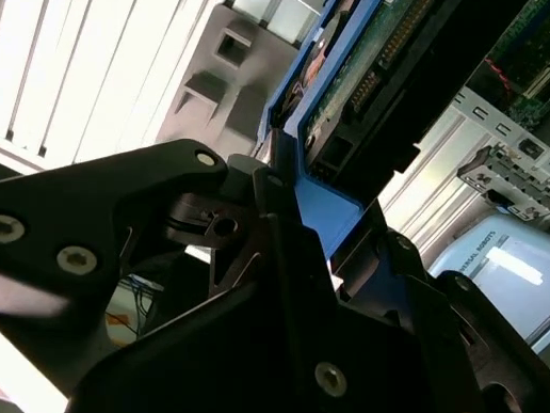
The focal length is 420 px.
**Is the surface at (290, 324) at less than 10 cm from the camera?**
yes

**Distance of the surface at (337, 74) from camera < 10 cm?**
no

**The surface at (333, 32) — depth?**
approximately 18.9 cm

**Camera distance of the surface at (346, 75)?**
approximately 13.6 cm

